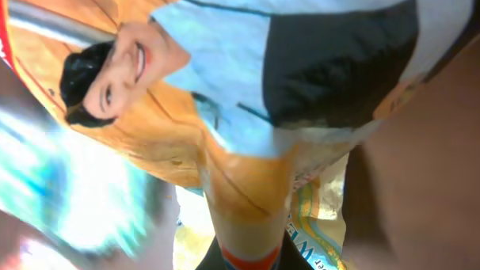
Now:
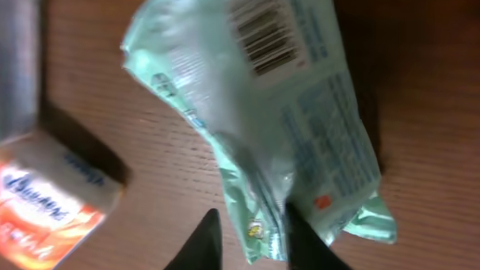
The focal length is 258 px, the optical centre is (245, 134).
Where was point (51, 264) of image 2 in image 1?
out of view
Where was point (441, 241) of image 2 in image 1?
out of view
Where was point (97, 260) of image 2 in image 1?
out of view
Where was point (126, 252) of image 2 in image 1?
out of view
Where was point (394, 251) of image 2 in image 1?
out of view
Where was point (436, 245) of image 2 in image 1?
out of view
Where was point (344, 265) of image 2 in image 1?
on the gripper
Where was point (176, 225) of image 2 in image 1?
out of view
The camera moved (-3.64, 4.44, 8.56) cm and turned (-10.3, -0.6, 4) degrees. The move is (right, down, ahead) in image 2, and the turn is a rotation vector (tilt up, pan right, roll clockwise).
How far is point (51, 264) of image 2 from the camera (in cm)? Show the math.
In image 1: out of view, so can't triangulate
Estimated depth ≈ 13.4 cm
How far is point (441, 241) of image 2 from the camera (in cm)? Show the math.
In image 1: out of view, so can't triangulate
Estimated depth ≈ 12.3 cm
